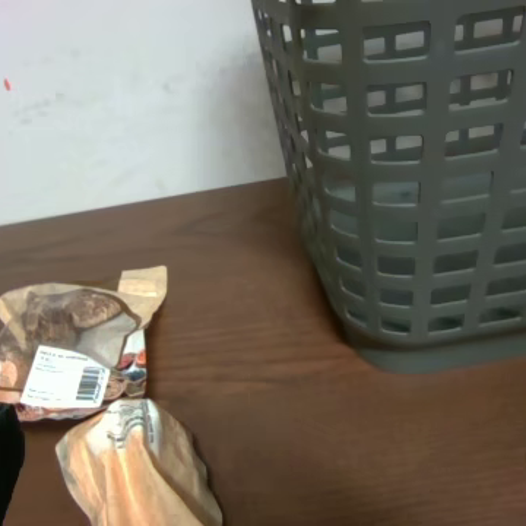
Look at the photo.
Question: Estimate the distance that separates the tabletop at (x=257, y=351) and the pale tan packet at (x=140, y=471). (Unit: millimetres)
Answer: Estimated: 154 mm.

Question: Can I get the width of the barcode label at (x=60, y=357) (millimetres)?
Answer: Looks like 49 mm.

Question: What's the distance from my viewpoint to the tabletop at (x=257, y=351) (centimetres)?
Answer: Roughly 36 cm from the viewpoint.

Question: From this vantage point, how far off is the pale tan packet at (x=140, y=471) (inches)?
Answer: I'd estimate 8 in.

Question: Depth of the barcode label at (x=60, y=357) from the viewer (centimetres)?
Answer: Looks like 31 cm.

